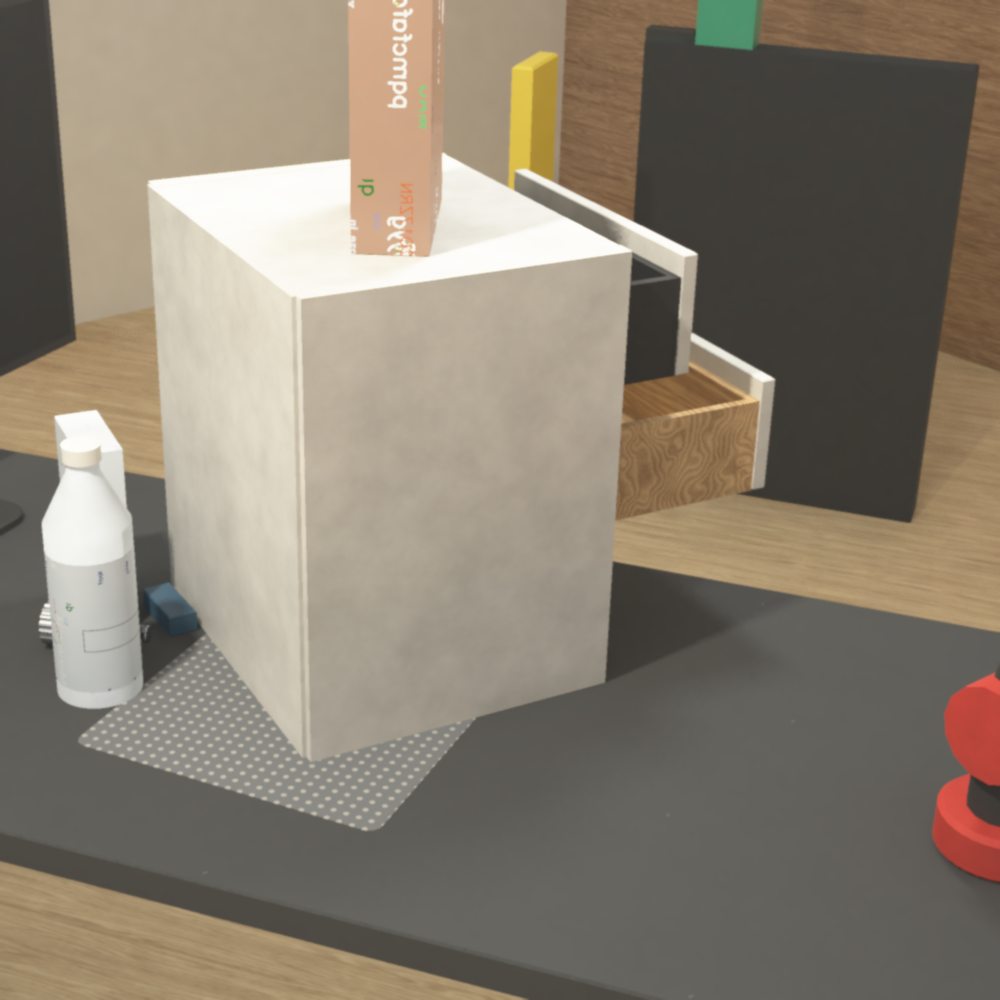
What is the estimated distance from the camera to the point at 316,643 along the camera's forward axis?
1306 mm

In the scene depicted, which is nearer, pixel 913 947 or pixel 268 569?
pixel 913 947

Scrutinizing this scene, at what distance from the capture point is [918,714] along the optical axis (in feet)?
4.710

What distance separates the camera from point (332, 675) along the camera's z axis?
1.325 m

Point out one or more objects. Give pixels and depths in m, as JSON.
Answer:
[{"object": "block", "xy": [170, 609], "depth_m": 1.518}]

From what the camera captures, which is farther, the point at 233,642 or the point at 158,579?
the point at 158,579

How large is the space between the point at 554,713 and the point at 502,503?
19.4 cm

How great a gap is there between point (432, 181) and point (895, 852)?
591mm

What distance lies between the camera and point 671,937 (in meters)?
1.175

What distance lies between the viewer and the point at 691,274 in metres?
1.371

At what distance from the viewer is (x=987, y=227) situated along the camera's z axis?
13.998 ft

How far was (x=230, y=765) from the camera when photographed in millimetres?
1341

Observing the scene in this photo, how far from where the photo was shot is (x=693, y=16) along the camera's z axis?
4.812 meters

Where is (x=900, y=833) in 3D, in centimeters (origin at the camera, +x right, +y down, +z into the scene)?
(29.4, 24.5, 128.7)

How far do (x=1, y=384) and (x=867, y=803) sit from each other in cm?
316.3

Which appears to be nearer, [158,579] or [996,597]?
[158,579]

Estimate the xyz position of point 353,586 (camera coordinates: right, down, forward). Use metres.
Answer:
(-0.109, 0.064, 1.302)

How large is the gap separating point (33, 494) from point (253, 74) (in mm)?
3012
